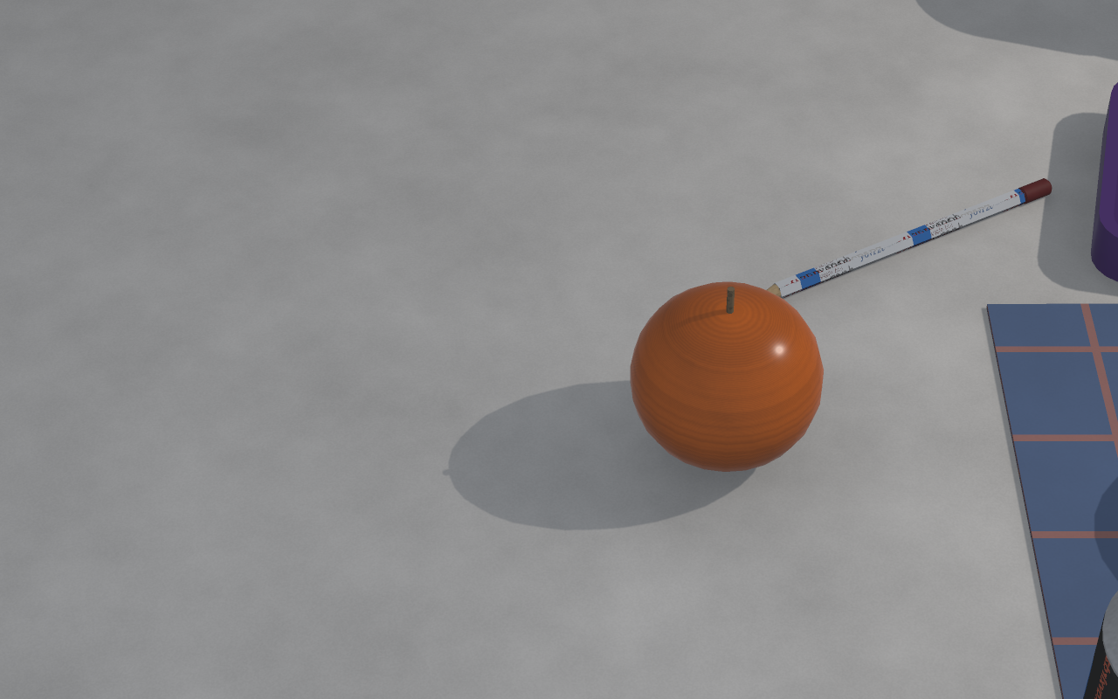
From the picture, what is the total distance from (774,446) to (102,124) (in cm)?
34.8

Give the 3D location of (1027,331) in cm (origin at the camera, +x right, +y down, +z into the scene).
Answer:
(17.6, -0.7, 77.9)

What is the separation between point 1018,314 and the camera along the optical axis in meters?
0.786

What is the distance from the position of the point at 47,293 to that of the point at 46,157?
0.086m

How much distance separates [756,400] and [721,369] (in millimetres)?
16

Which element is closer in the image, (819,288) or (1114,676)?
(1114,676)

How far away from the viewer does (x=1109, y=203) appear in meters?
0.800

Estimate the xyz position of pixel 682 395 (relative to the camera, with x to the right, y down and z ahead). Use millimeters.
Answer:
(41, 15, 695)

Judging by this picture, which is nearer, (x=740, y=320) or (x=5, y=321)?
(x=740, y=320)

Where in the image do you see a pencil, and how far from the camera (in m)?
[911,238], 0.813 m

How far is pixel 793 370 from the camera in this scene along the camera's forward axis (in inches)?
27.45

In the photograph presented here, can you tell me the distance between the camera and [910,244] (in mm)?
813

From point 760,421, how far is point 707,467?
0.031 m

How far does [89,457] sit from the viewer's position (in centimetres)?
74.3

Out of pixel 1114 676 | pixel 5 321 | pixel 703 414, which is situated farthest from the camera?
pixel 5 321

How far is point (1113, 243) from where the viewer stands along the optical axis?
789 millimetres

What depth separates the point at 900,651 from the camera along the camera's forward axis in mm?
674

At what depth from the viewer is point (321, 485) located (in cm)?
73.2
